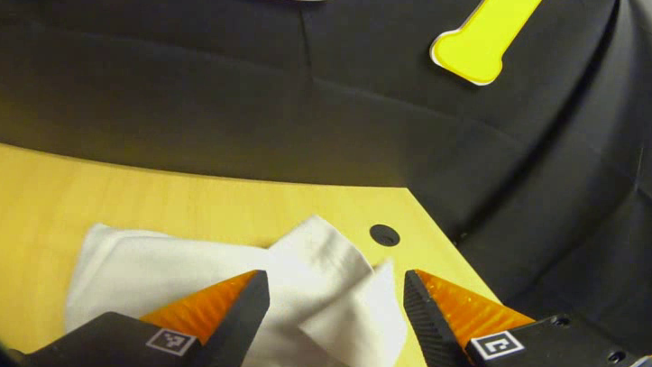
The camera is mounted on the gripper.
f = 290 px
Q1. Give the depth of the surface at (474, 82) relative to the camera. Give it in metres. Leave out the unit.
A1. 0.338

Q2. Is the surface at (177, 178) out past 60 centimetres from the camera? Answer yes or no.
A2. No

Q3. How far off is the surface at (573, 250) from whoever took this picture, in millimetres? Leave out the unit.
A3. 640

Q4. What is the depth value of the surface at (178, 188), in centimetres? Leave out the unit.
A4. 37.8

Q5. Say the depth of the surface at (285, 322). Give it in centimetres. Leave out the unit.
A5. 26.4

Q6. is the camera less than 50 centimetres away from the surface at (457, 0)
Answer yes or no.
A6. Yes

